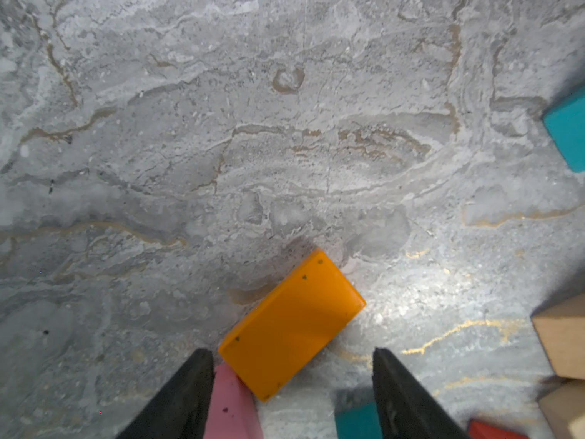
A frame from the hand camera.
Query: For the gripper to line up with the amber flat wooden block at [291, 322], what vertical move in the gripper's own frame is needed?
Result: up 0.005 m
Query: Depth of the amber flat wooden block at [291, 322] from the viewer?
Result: roughly 0.105 m
